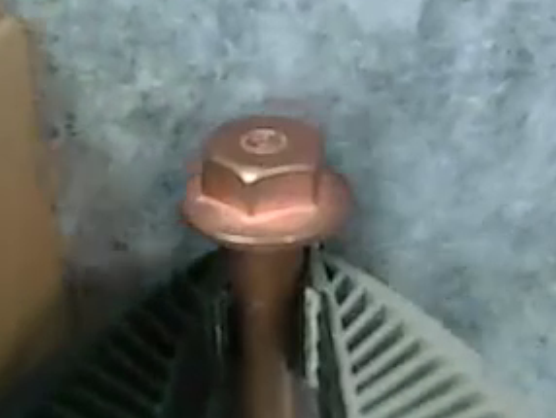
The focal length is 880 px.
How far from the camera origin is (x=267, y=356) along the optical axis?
125 millimetres

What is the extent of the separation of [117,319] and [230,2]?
0.139 ft

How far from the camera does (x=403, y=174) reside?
0.122 meters

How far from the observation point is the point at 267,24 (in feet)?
0.371

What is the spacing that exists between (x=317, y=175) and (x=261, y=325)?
0.024 m

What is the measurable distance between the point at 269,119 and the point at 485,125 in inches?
1.15

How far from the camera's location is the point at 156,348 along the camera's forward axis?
10.8 centimetres

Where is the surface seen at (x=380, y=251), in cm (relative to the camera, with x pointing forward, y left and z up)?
(12.8, -1.5, -0.6)

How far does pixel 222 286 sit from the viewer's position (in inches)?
4.69

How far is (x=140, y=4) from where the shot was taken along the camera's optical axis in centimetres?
11.3

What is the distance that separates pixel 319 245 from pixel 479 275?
0.024m

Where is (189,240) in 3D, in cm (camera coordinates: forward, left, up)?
(13.0, 1.3, -0.5)

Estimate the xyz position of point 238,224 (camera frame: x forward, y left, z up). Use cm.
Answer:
(10.9, 0.5, -0.2)

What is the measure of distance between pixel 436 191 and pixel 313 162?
23 millimetres

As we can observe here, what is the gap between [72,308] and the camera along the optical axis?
0.449ft

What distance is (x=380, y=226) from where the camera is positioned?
0.126m

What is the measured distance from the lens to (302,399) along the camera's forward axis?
13.4 centimetres
